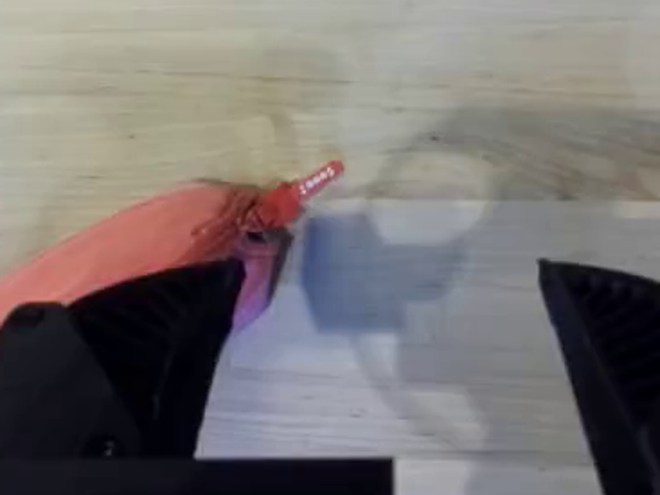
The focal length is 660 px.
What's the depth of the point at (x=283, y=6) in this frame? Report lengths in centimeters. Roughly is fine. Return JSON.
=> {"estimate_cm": 35}
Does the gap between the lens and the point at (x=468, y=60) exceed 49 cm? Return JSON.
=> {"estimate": false}
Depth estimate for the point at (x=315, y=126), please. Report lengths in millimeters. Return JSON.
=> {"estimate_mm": 353}
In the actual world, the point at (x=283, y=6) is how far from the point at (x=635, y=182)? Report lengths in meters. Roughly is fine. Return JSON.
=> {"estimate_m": 0.21}
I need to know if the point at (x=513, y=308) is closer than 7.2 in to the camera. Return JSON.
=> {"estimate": false}
